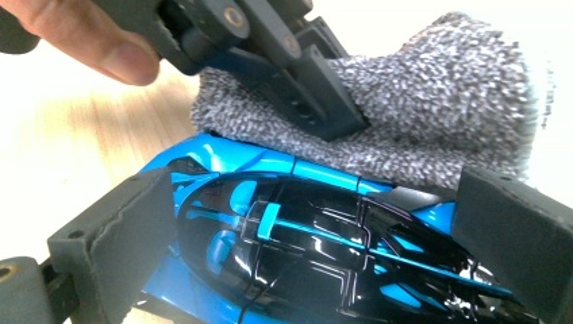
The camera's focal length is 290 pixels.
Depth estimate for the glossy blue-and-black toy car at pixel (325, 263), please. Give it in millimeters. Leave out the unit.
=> 80
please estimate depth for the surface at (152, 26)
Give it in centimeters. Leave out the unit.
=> 6.7
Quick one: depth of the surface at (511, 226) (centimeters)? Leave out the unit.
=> 6.5
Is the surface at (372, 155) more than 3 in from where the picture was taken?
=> Yes.
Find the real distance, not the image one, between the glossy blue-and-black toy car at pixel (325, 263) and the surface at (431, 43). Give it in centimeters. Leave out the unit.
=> 7.9
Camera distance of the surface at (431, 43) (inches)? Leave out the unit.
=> 3.8
